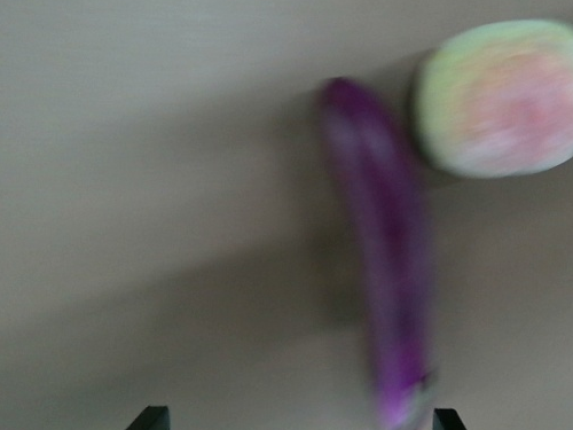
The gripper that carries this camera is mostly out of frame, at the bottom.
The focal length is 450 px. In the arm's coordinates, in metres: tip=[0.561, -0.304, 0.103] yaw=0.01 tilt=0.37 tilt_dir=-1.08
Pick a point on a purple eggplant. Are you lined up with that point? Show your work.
Purple eggplant: pixel (369, 147)
Where the gripper would land: (280, 282)
Error right in the picture ≈ 0.046 m
Error up in the picture ≈ 0.082 m
Picture right, in the arm's axes = (cos(yaw), sin(yaw)) = (cos(0.01), sin(0.01)) = (1.000, 0.010)
Picture up, in the arm's axes = (-sin(yaw), cos(yaw)) = (-0.010, 1.000)
Move = error right × picture right + error up × picture up = 0.046 × (1.000, 0.010) + 0.082 × (-0.010, 1.000) = (0.045, 0.082) m
Target = tip + move = (0.561, -0.304) + (0.045, 0.082) = (0.606, -0.222) m
Distance to move = √(0.045² + 0.082²) = 0.094 m
Lined up (within 0.02 m)? 0.094 ≥ 0.02, so no
